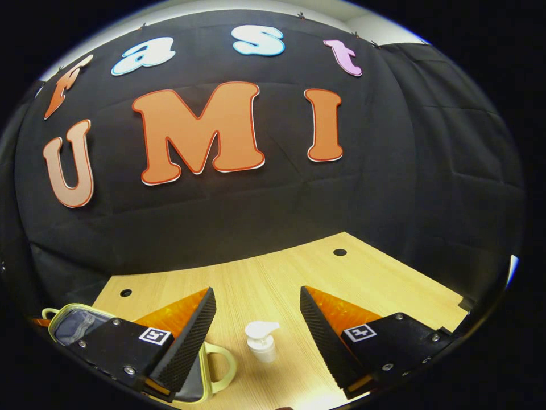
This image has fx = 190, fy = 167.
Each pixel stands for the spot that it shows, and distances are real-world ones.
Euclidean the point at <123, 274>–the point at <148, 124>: 645mm
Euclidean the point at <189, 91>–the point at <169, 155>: 216mm
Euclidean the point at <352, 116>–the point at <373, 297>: 718mm
